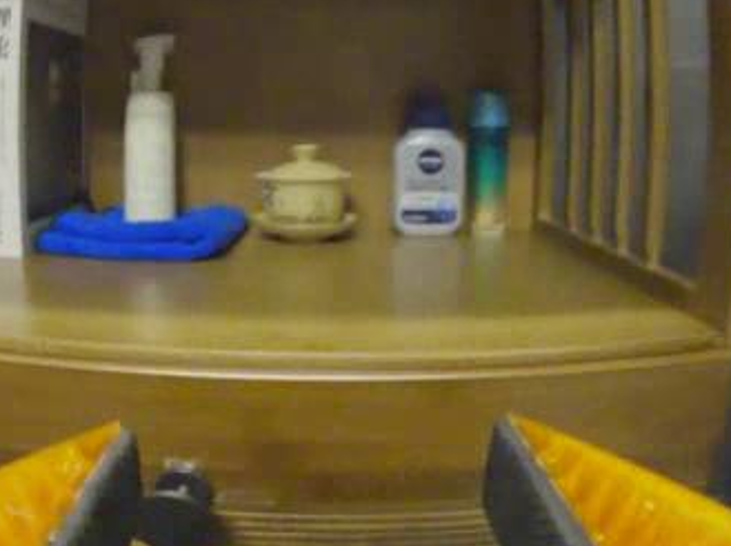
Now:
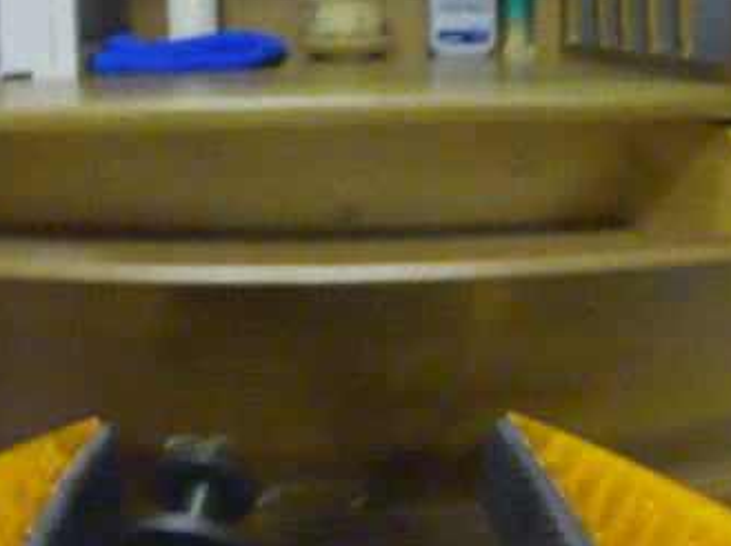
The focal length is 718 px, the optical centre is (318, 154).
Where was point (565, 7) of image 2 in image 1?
[537, 182]
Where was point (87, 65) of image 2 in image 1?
[33, 245]
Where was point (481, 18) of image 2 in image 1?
[447, 197]
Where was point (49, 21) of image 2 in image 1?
out of view
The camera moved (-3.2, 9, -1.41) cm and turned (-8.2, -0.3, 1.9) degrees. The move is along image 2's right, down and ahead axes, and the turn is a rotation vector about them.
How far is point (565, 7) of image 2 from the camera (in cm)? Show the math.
Same point in image 1: (537, 182)
Lens distortion: too large to triangulate
Estimated depth ≈ 64.4 cm
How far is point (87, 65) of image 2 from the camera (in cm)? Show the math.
Same point in image 1: (33, 245)
Lens distortion: too large to triangulate
Estimated depth ≈ 53.4 cm
